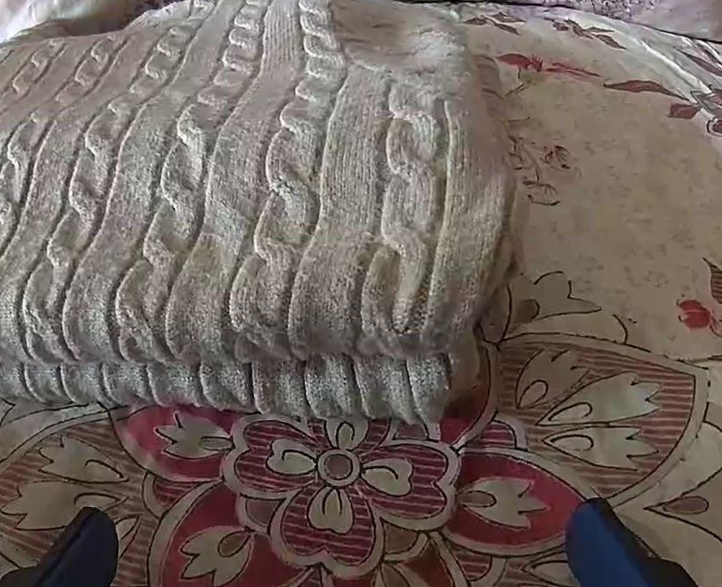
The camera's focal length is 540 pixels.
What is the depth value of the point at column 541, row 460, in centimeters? Roughly 12.2 centimeters.
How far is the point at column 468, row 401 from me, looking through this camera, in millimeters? It's 134 millimeters away.
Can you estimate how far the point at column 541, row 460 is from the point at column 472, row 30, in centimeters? My estimate is 25.4 centimeters.
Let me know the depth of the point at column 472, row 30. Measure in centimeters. The point at column 472, row 30 sits about 28.5 centimeters away.
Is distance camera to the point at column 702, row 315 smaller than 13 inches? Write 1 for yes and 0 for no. 1
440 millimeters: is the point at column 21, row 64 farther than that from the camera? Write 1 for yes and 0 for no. 0
